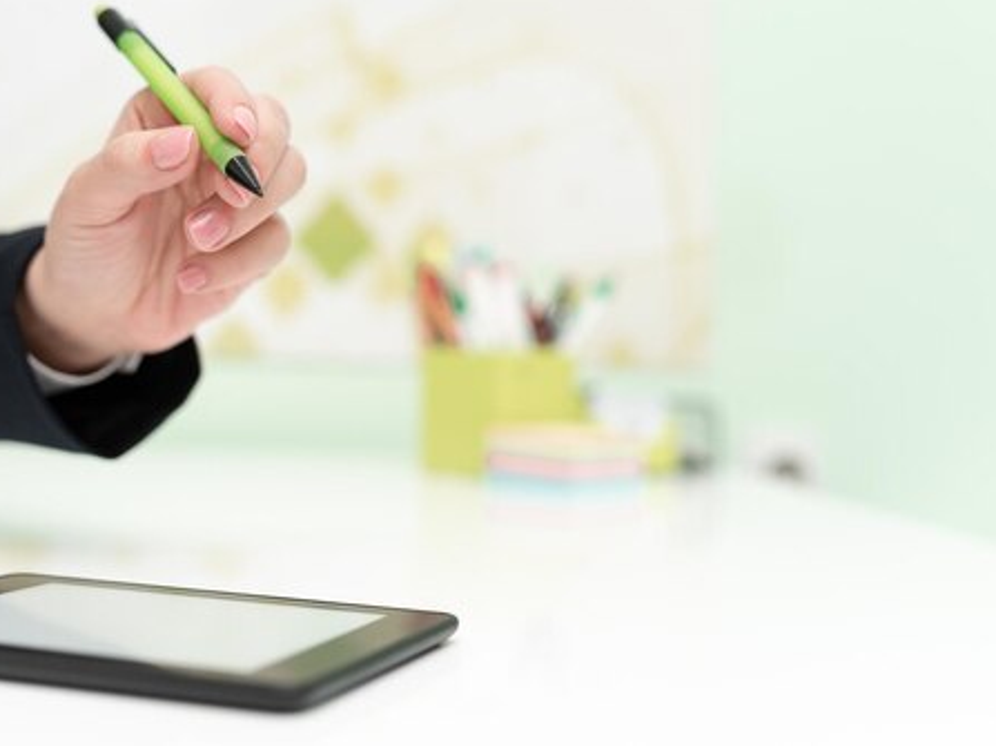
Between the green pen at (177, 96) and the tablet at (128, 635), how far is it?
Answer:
It comes to 9.1 inches.
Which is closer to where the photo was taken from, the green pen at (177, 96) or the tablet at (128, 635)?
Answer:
Looks like the tablet.
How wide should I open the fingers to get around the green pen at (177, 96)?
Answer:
Close to 0.4 inches.
